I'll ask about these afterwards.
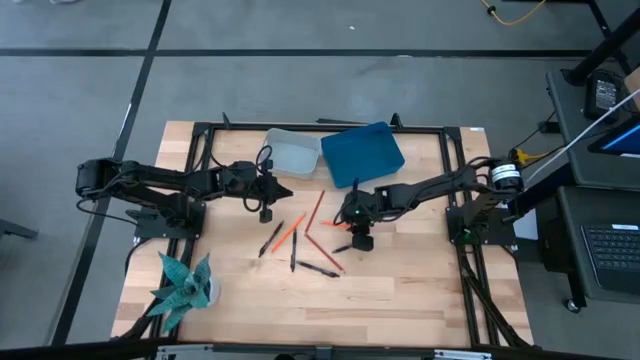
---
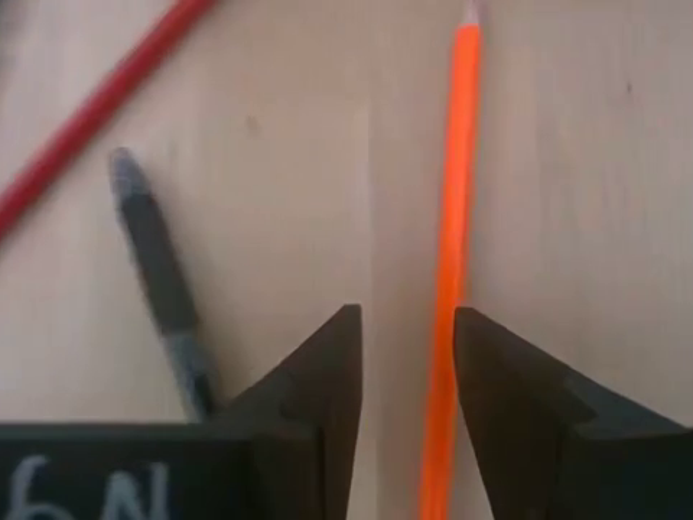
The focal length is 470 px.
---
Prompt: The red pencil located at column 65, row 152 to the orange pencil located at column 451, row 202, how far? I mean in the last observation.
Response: ~11.4 cm.

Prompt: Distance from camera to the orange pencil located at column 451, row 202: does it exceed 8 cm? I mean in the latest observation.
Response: Yes.

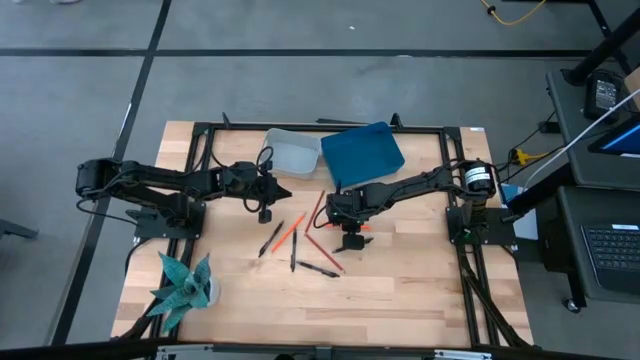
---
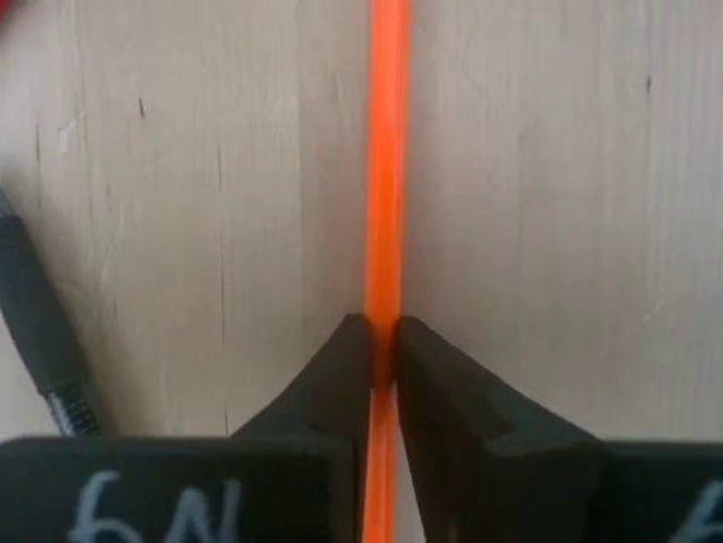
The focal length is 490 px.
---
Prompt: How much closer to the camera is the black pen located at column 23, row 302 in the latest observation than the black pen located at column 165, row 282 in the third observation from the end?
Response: 3.7 cm.

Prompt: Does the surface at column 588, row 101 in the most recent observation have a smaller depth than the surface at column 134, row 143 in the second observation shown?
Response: Yes.

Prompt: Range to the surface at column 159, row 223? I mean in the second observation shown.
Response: ~13.4 cm.

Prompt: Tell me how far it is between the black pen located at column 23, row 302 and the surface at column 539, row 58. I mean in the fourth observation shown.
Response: ~11.2 cm.

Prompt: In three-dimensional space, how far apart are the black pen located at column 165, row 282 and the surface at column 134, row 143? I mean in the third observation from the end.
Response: ~4.6 cm.

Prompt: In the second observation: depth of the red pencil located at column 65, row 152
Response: ~14.2 cm.

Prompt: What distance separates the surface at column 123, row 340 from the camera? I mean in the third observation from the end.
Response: ~13.8 cm.

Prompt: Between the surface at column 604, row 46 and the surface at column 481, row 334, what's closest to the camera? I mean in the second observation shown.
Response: The surface at column 481, row 334.

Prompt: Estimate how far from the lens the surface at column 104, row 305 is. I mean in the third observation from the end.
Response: ~14.0 cm.

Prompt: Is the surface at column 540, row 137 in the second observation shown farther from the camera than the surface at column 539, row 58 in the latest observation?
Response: Yes.

